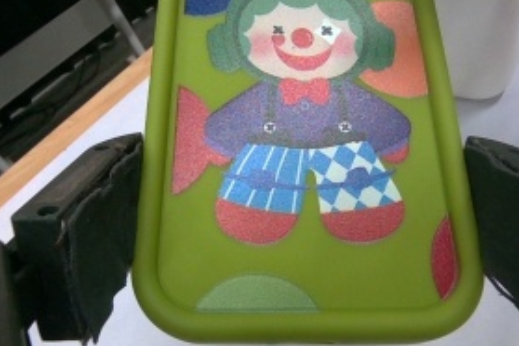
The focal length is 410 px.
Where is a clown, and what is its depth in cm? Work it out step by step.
Position in the image: (300, 34)
Edge pixels: (224, 106), (389, 106)
Apparent size = 389 - 224 = 165 px
Physical size ~ 3.8 cm
Depth = focal length * physical size / apparent size = 410 * 3.8 / 165 = 9.4 cm
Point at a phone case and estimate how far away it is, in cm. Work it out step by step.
Position in the image: (306, 244)
Edge pixels: (146, 132), (456, 132)
Apparent size = 456 - 146 = 310 px
Physical size ~ 6.8 cm
Depth = focal length * physical size / apparent size = 410 * 6.8 / 310 = 9.0 cm
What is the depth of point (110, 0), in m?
1.70
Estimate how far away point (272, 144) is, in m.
0.09
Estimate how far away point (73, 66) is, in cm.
209.5
